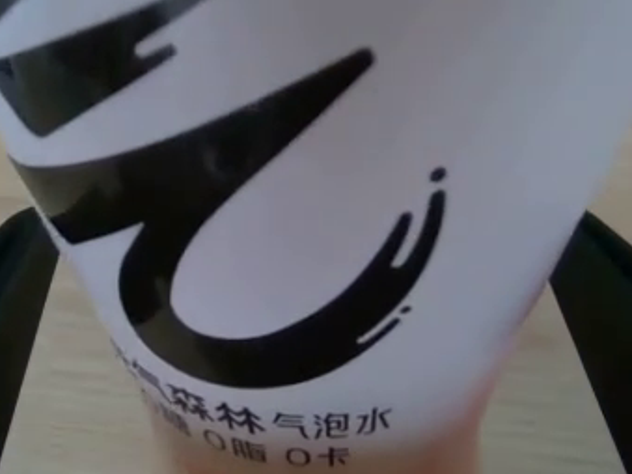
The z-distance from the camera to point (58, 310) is 9 inches.
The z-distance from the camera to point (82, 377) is 8 inches.
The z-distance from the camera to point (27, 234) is 4 inches.
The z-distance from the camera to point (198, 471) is 3 inches.
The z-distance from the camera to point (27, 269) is 4 inches.
